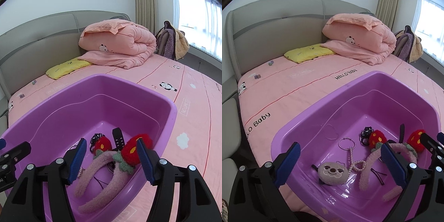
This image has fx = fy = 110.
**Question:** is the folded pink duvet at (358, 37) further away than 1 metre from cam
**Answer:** no

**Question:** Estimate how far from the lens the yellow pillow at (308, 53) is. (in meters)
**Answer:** 0.739 metres

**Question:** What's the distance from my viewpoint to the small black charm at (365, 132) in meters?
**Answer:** 0.324 metres

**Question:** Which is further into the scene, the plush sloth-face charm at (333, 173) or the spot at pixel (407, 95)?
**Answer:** the spot at pixel (407, 95)

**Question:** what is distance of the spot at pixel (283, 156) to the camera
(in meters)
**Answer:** 0.080 metres

